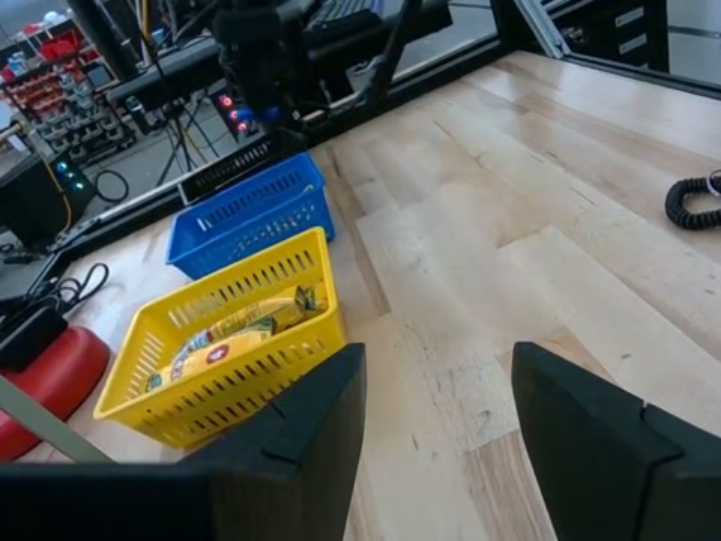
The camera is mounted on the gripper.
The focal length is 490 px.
pixel (18,152) distance from viewpoint: 5225 millimeters
pixel (655,111) depth from viewpoint: 407 millimeters
pixel (116,126) depth from viewpoint: 5557 millimeters
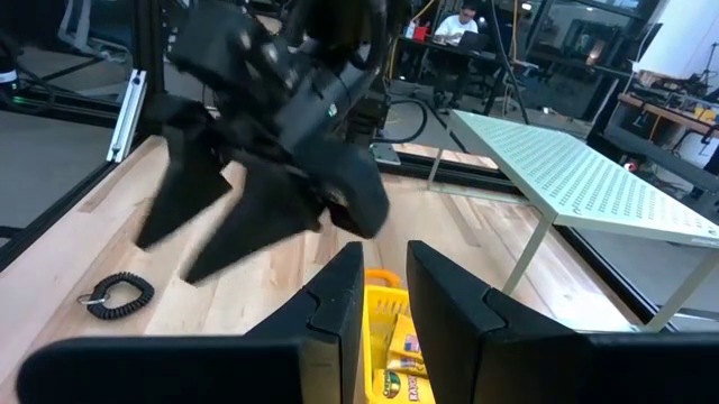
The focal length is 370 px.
pixel (437,347) distance from viewpoint: 83 millimeters
pixel (103,301) depth from viewpoint: 321 millimeters
pixel (573,314) depth from viewpoint: 462 millimeters
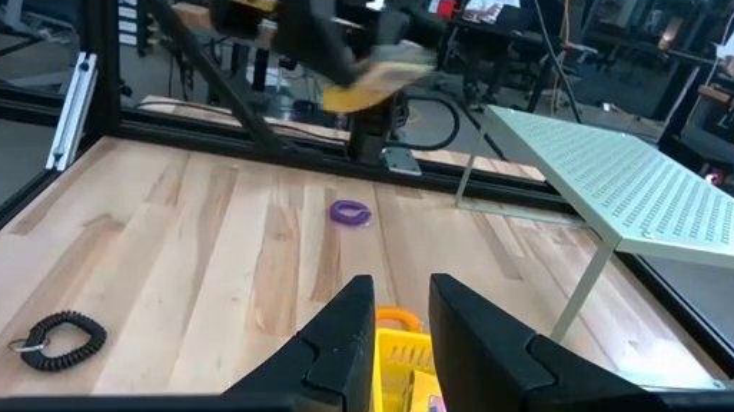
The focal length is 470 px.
pixel (564,183) distance from viewpoint: 423 millimeters
pixel (103,238) depth from viewpoint: 443 millimeters
pixel (724,345) depth from viewpoint: 492 millimeters
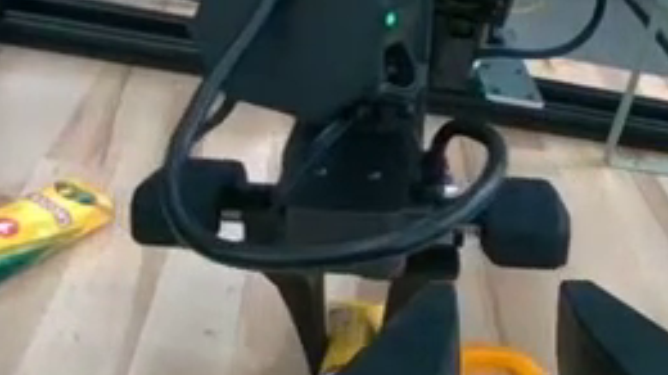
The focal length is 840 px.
pixel (129,322) distance from viewpoint: 425 millimeters
pixel (450,114) depth from viewpoint: 686 millimeters
pixel (610,278) depth from viewpoint: 517 millimeters
